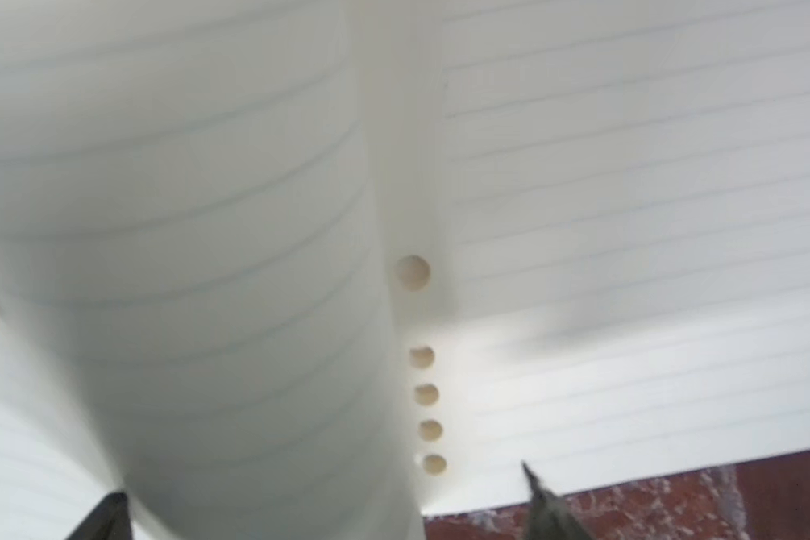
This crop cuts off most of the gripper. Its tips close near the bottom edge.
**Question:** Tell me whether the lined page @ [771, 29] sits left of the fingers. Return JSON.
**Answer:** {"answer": false}

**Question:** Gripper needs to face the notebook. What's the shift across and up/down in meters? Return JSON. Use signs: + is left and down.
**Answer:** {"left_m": -0.015, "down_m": -0.057}

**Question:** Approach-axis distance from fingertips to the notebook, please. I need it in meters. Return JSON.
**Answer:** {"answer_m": 0.036}

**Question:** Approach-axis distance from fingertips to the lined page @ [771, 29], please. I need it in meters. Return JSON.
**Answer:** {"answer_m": 0.039}

